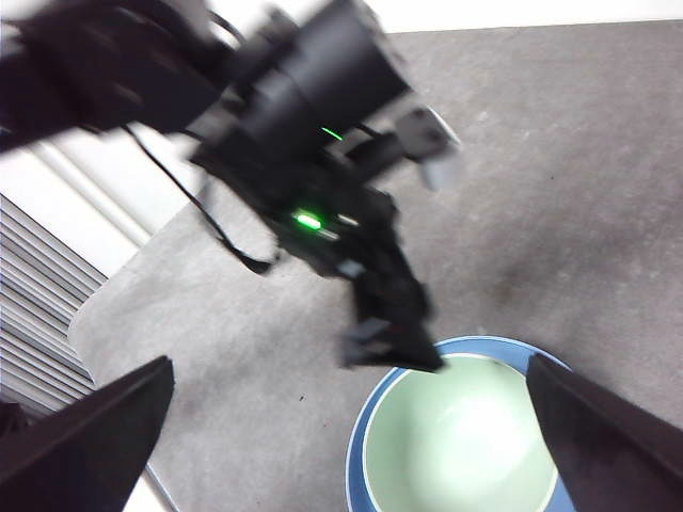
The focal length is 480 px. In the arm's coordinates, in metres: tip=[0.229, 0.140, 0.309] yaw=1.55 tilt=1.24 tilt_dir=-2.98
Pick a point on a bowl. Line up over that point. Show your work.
Bowl: at (459, 437)
Going straight down, the gripper lands: below the image
Offset right in the image ≈ -0.039 m
Offset up in the image ≈ 0.114 m
Image right, in the arm's axes = (cos(yaw), sin(yaw)) = (cos(1.55), sin(1.55)) = (0.021, 1.000)
Image up, in the arm's axes = (-sin(yaw), cos(yaw)) = (-1.000, 0.021)
Move = offset right × image right + offset up × image up = -0.039 × (0.021, 1.000) + 0.114 × (-1.000, 0.021) = (-0.115, -0.037) m
New position = tip + move = (0.229, 0.140) + (-0.115, -0.037) = (0.114, 0.103) m
Length of the move = √((-0.115)² + (-0.037)²) = 0.121 m
Lined up before moving (within 0.02 m)? 0.121 ≥ 0.02, so no
